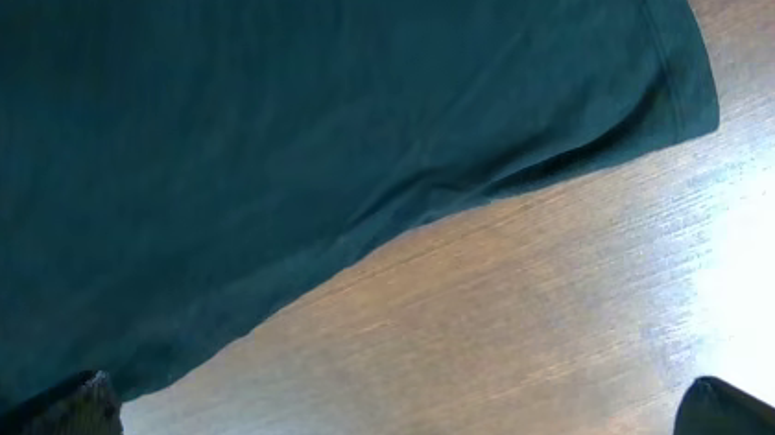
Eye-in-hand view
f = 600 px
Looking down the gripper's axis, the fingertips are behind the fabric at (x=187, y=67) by 29.0 cm.
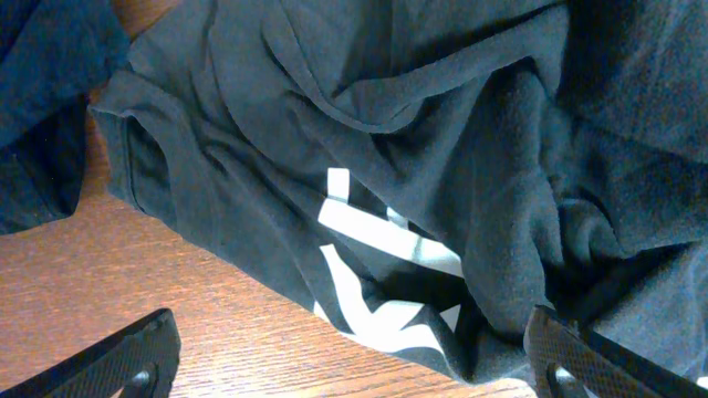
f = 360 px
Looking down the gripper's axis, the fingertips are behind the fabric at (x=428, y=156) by 7.4 cm.
